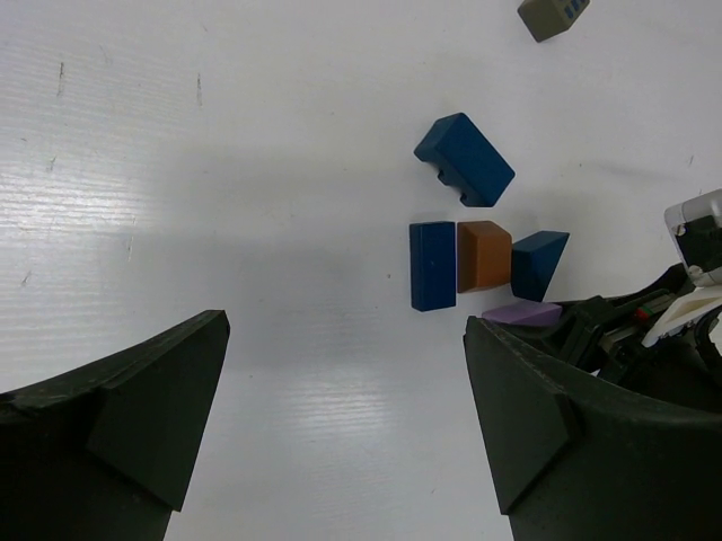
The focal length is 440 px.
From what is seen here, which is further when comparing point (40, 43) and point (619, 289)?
point (619, 289)

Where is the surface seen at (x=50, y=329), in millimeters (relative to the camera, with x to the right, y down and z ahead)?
(-161, 29, 228)

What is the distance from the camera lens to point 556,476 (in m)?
0.08

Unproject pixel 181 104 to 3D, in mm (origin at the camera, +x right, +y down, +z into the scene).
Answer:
(-97, -92, 238)

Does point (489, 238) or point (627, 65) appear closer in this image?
point (489, 238)

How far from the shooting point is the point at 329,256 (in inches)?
11.17

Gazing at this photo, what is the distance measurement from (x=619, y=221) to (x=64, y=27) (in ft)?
1.36

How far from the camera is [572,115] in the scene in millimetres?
348

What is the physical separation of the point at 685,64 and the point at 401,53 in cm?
28.9

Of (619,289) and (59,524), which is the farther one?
(619,289)

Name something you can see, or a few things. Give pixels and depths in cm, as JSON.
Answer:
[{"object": "notched blue block", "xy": [464, 158], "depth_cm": 28.0}]

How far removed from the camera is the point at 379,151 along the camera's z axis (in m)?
0.29

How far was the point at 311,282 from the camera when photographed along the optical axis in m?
0.28

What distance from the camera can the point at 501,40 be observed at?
312 millimetres

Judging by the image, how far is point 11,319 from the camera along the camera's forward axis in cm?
22.1

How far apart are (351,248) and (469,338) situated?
155 millimetres

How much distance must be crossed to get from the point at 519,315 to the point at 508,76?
6.81 inches

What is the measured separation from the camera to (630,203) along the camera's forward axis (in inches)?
15.27
